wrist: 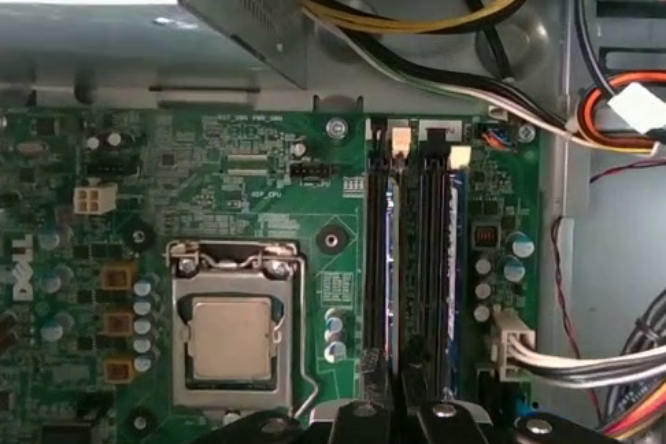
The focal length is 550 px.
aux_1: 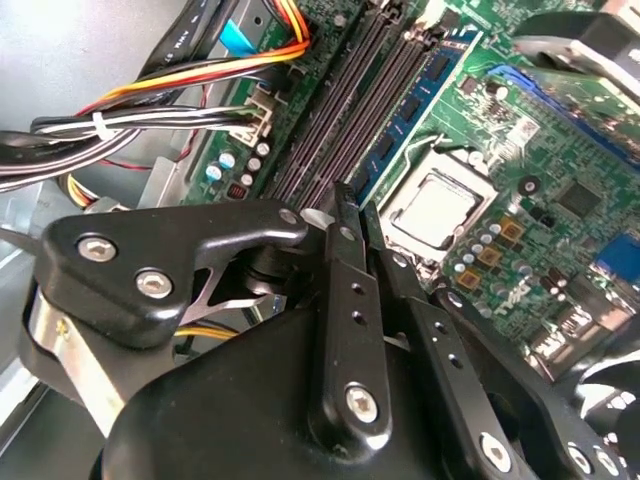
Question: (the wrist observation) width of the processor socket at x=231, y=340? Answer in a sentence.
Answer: Side to side, the width of the processor socket at x=231, y=340 is about 0.033 m.

